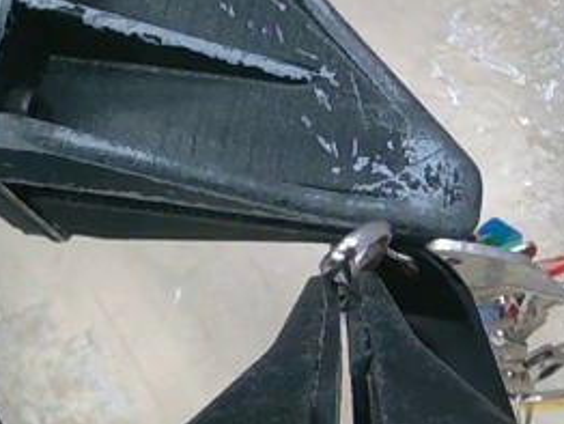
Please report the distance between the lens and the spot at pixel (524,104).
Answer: 394 mm
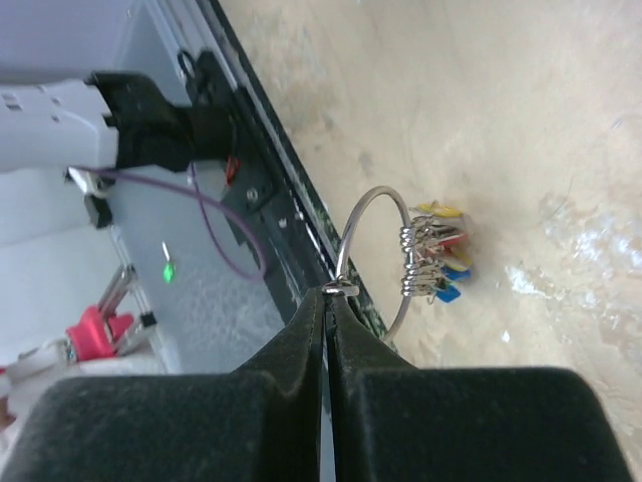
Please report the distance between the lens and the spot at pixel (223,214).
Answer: 527 mm
